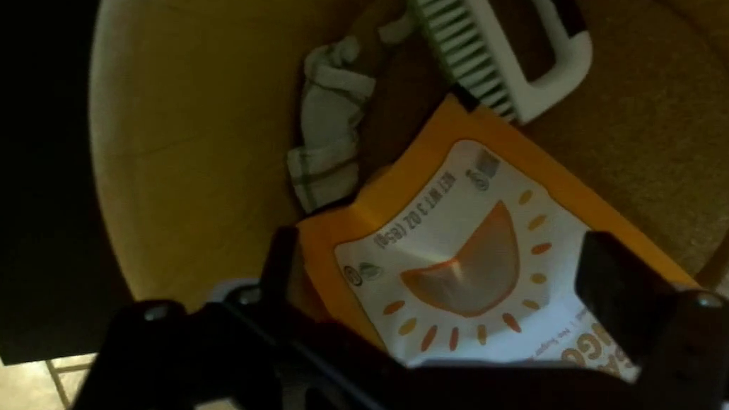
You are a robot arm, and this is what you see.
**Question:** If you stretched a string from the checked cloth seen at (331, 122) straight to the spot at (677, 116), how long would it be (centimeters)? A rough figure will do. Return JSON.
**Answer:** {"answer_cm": 17}

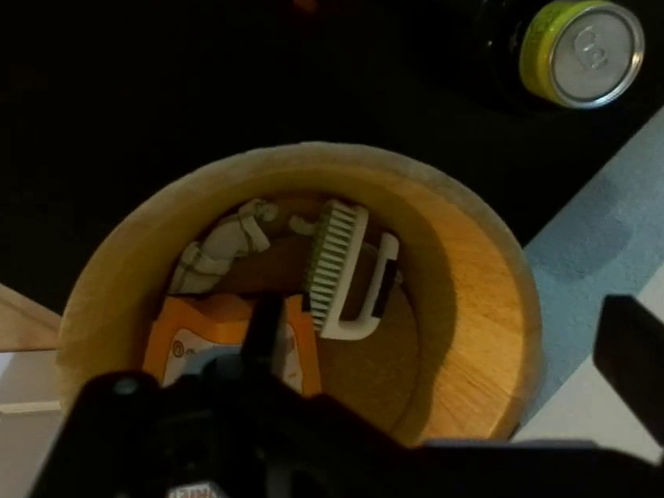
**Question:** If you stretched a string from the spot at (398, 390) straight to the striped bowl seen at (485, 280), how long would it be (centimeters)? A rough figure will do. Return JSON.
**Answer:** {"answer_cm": 13}

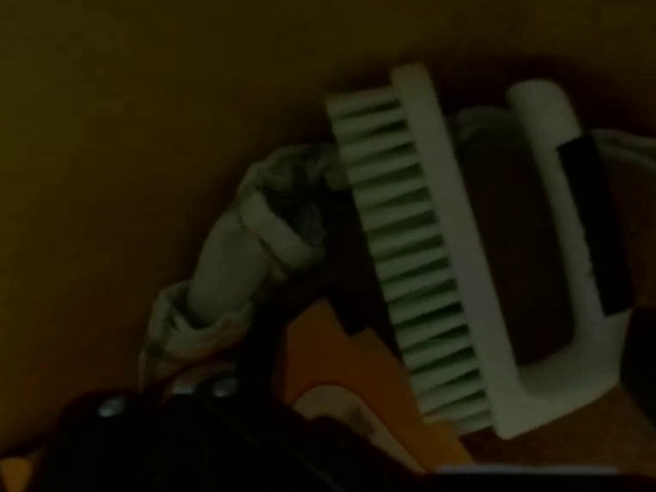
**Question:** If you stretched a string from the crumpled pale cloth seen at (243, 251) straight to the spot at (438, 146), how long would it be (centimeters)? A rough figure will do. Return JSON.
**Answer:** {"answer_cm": 7}

